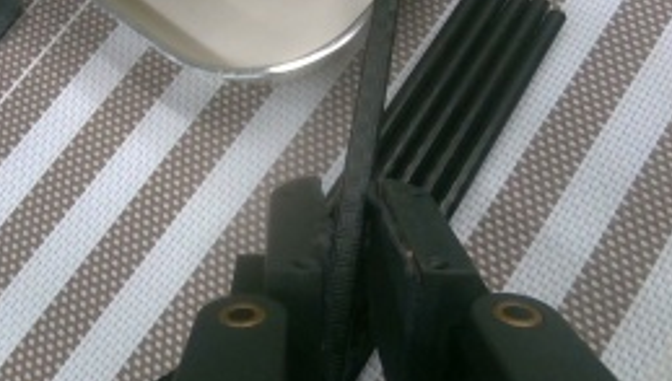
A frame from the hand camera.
Q: The surface at (x=214, y=22) vs the surface at (x=400, y=208): is the first one nearer the camera? Reply YES or NO.
A: NO.
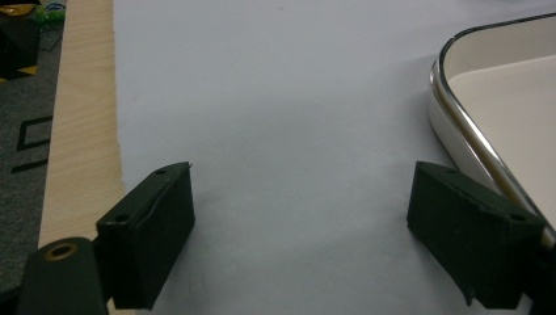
Q: The surface at (x=175, y=64) vs the surface at (x=510, y=162): is the first one nearer the camera? Reply YES or NO.
A: NO.
